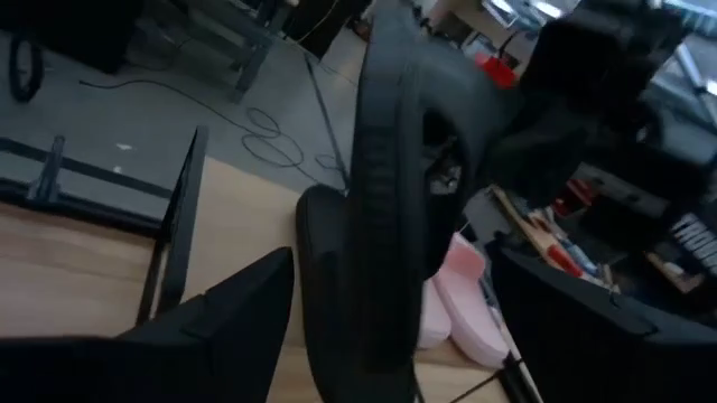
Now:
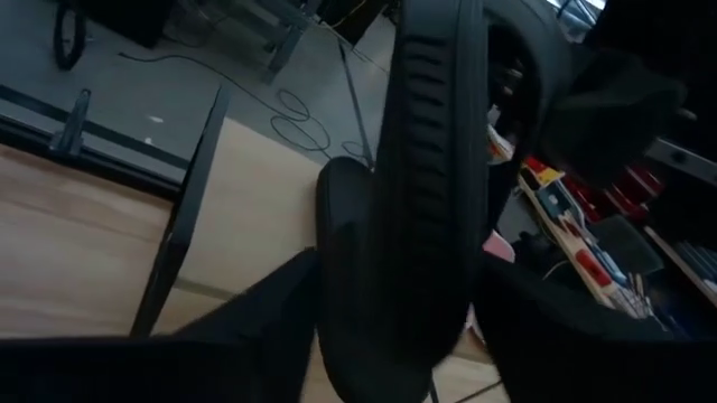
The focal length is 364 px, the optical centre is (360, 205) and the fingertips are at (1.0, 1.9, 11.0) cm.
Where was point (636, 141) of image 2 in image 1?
[564, 168]
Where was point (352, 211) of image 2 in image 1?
[330, 239]
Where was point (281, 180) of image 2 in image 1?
[262, 212]
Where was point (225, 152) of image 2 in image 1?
[208, 192]
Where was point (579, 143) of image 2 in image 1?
[517, 175]
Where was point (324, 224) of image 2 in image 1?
[305, 252]
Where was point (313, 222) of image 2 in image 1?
[295, 248]
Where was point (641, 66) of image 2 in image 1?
[563, 106]
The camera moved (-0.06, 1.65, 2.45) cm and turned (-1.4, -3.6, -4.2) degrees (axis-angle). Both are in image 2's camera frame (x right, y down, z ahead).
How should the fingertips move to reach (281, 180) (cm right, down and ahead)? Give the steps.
Same point in image 1: (262, 212)
Lens distortion: small
Without the rotation = (262, 212) rotated by (1.4, 3.6, 4.2) degrees = (286, 197)
Shift in y = 197 - 180 = 17 px
Pixels from centre = 197 - 205 = -8 px
Depth = (focal length × move down - pixels from centre × move ahead) / shift = (364 × 1.65 - (-8) × 2.45) / 17 = (600.6 - (-19.6)) / 17 = 620.2 / 17 = 36.5 cm
Right of the camera = (x - centre x) × depth / focal length = (281 - 360) × 36.5 / 364 = -7.9 cm
Down from the camera = (y - centre y) × depth / focal length = (180 - 205) × 36.5 / 364 = -2.5 cm
Offset = (right, down, depth) - fingertips = (-7.9, -2.5, 36.5) - (1.0, 1.9, 11.0) = (-8.9, -4.4, 25.5) cm
Would the fingertips close on that exact spot? no
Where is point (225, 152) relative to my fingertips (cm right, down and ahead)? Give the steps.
Same point in image 1: (208, 192)
Lens distortion: small
Without the rotation = (208, 192) rotated by (1.4, 3.6, 4.2) degrees = (236, 173)
Shift in y = 173 - 152 = 21 px
Pixels from centre = 173 - 205 = -32 px
Depth = (focal length × move down - pixels from centre × move ahead) / shift = (364 × 1.65 - (-32) × 2.45) / 21 = (600.6 - (-78.4)) / 21 = 679 / 21 = 32.3 cm
Right of the camera = (x - centre x) × depth / focal length = (225 - 360) × 32.3 / 364 = -12.0 cm
Down from the camera = (y - centre y) × depth / focal length = (152 - 205) × 32.3 / 364 = -4.7 cm
Offset = (right, down, depth) - fingertips = (-12.0, -4.7, 32.3) - (1.0, 1.9, 11.0) = (-13.0, -6.6, 21.3) cm
Would the fingertips close on that exact spot? no
